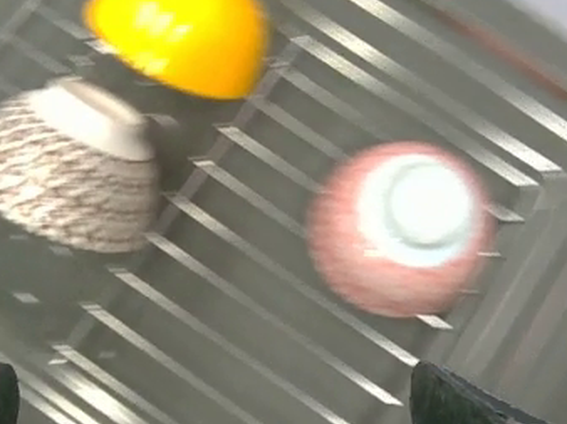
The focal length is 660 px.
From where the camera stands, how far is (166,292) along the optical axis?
1.431ft

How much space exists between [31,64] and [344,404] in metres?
0.33

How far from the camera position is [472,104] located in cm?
50.1

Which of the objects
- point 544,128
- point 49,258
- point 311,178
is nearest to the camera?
point 49,258

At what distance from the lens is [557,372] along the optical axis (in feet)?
1.48

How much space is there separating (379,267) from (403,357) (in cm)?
8.6

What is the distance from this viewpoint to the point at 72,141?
0.34 m

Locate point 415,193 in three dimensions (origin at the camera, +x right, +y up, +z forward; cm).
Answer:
(7.5, 1.0, 39.0)

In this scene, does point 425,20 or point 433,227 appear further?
point 425,20

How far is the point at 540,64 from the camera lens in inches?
20.53

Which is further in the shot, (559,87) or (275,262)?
(559,87)

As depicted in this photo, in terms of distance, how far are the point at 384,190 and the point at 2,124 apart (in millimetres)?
214

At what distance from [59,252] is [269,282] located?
0.473 feet

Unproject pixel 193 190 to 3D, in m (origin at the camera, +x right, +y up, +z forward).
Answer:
(-0.063, 0.014, 0.458)

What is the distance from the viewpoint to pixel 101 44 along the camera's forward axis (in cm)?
48.2

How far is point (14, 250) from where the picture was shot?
17.05 inches

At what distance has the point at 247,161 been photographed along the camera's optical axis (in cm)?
46.6

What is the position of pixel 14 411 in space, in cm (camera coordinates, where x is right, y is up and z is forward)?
(-6.0, -4.5, 13.9)

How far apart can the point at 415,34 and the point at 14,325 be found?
1.161ft

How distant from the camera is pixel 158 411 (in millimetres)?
412

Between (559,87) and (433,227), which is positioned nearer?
(433,227)

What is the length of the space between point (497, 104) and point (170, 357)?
11.78 inches

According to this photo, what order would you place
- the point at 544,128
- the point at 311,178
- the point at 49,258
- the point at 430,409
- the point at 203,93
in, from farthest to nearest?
the point at 544,128, the point at 311,178, the point at 49,258, the point at 203,93, the point at 430,409
